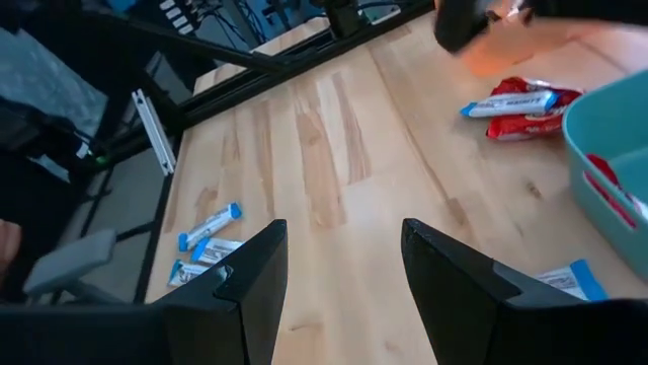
Along the direction of approach, how far does the teal basket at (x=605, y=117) lie ahead of the tips, in centimeters? Roughly is fine. Use a full sentence.
Ignoring sideways offset, the teal basket is ahead of the fingertips along the approach axis by 15 centimetres.
In this wrist-cam shot, is the teal basket on the left or the right side of the fingers? Tell me briefly.
The teal basket lies to the gripper's right.
